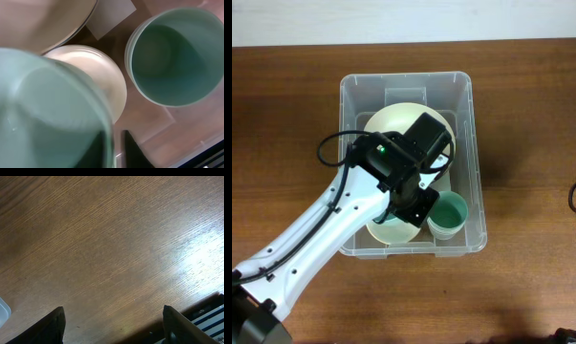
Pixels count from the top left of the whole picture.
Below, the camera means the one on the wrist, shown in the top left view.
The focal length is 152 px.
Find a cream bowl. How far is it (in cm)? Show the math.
Pixel: (101, 70)
Endpoints: (66, 46), (125, 103)
Apparent size = sqrt((125 - 66)**2 + (103 - 46)**2) = 82 px
True size ~ 10.7 cm
Distance = focal length * true size / apparent size = 152 * 10.7 / 82 = 19.8 cm
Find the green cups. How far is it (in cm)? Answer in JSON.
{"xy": [175, 51], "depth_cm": 18.2}
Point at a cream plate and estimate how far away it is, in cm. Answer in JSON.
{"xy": [36, 23], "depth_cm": 18.5}
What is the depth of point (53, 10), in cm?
18.7
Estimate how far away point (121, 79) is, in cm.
20.2
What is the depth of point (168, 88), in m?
0.156
